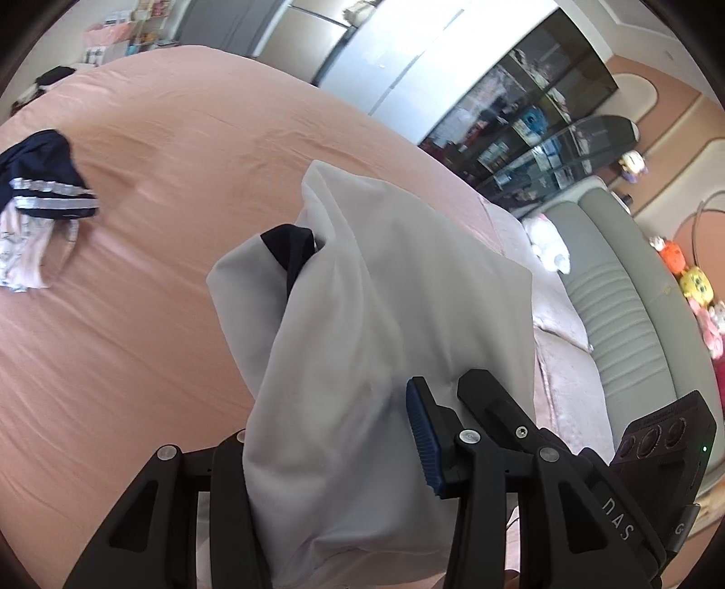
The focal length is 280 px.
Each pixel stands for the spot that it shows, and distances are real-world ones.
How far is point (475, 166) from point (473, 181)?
0.121 m

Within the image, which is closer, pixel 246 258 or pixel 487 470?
pixel 487 470

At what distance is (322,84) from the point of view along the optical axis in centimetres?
133.6

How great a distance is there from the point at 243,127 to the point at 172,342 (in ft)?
1.450

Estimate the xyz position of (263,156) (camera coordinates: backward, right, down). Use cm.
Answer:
(-40.7, -16.3, -26.2)

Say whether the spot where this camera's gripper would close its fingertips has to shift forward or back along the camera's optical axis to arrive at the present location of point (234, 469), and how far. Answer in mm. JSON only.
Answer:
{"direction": "back", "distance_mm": 67}

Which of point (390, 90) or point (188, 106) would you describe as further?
point (390, 90)

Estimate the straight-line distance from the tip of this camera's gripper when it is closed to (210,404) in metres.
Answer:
0.150

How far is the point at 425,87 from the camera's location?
50.44 inches

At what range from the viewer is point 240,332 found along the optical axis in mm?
116

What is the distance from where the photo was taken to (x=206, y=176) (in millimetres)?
316

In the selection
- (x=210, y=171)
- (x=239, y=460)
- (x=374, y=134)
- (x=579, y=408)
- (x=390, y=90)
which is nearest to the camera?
(x=239, y=460)

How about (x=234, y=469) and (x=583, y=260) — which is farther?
(x=583, y=260)

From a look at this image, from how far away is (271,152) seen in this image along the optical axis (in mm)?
425

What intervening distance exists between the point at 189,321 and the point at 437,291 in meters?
0.214

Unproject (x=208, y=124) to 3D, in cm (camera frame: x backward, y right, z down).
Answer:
(-37.4, -27.5, -33.9)

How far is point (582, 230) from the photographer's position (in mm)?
935

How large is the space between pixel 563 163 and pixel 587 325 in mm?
1488

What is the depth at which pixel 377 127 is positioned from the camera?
0.855 metres

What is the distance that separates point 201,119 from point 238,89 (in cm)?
25.1

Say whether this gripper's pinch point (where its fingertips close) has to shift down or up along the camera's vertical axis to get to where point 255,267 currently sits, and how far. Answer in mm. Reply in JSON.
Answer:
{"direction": "up", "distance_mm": 53}

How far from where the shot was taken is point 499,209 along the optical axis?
3.354ft

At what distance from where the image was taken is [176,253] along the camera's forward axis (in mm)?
246

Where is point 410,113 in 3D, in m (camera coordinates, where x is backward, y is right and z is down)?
(-1.446, 0.334, -1.259)

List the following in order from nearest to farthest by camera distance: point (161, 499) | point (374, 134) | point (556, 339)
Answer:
point (161, 499), point (556, 339), point (374, 134)

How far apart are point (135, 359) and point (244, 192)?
0.266 meters

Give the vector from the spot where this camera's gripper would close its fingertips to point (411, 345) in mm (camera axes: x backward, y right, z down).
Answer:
(-6, 27, -17)
